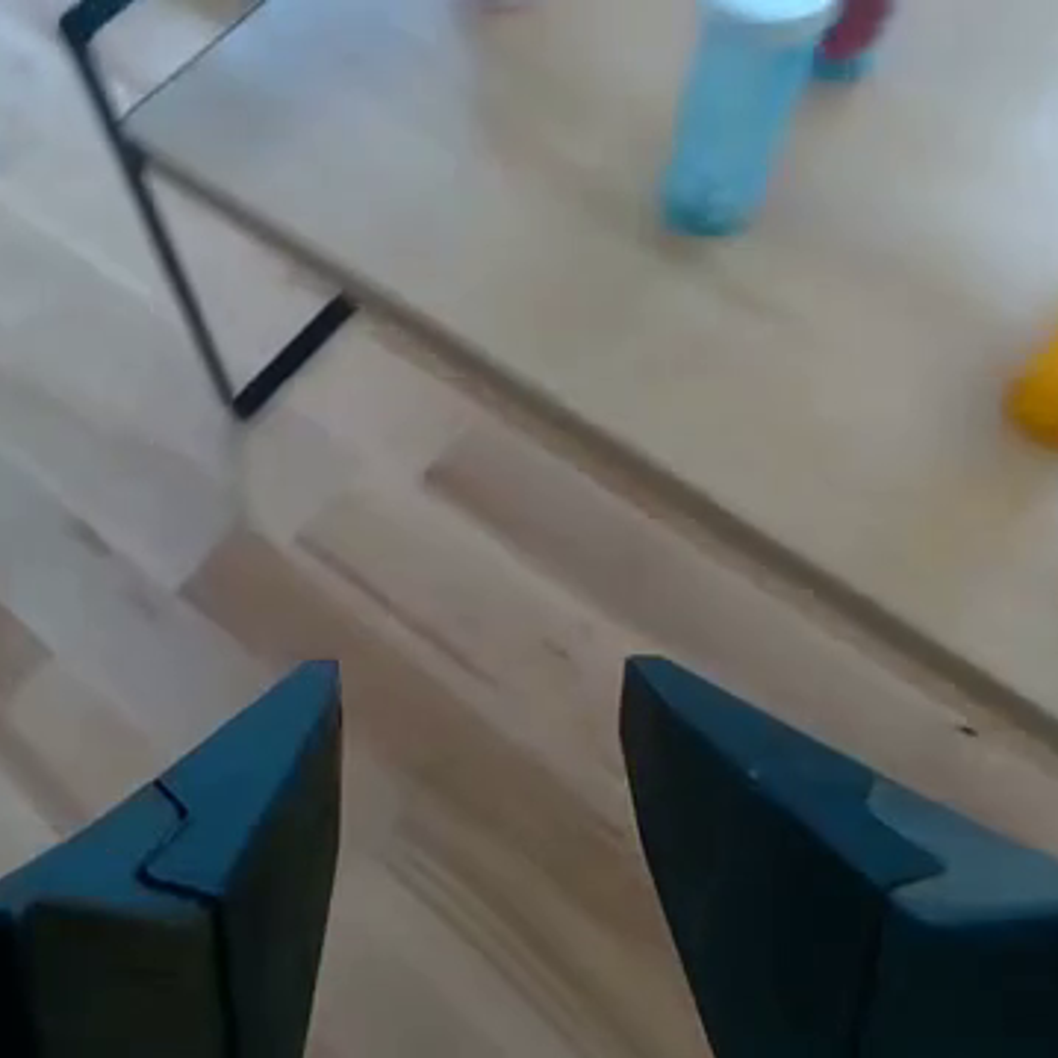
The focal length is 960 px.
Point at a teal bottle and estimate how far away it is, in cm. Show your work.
Position in the image: (738, 116)
Edge pixels: (680, 102), (790, 123)
Size in pixels = √((790 − 680)² + (123 − 102)²) = 112 px
True size ≈ 2.4 cm
Depth = focal length × true size / size in pixels = 960 × 2.4 / 112 = 20.6 cm
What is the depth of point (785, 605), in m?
0.35
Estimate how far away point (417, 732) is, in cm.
33.3
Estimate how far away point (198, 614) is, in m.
0.36
